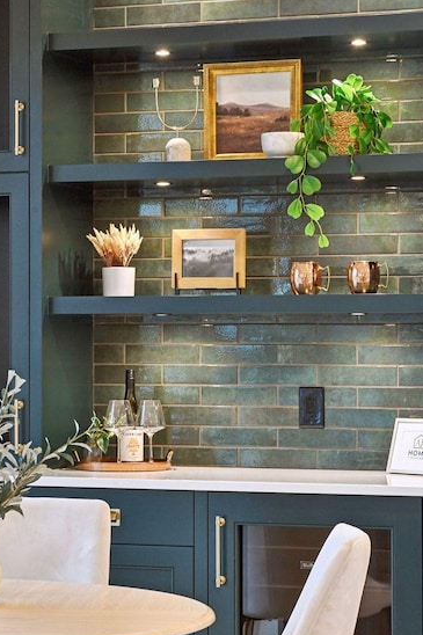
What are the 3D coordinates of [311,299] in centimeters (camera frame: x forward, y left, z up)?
(424, -28, 5)

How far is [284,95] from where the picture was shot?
4.47 m

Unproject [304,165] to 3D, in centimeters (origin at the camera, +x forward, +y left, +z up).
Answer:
(421, -26, 43)

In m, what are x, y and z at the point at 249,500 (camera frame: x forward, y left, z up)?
(4.06, -0.10, -0.50)

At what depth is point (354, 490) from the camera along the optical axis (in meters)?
3.95

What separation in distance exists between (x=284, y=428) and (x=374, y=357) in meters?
0.35

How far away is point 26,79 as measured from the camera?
438 cm

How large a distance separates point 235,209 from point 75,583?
1683 mm

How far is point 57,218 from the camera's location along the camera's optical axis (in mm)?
4506

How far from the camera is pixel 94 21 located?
15.7 feet

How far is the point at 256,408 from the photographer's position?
181 inches

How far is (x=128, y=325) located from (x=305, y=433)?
68 centimetres

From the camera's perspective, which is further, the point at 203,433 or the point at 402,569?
the point at 203,433

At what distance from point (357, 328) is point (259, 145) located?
63cm

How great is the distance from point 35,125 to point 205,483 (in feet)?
3.86

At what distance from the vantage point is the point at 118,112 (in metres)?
4.77

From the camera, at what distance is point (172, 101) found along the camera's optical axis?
472 centimetres

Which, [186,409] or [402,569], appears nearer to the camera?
[402,569]

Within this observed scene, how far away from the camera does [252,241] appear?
4617mm

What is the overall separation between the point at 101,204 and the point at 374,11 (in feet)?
3.43
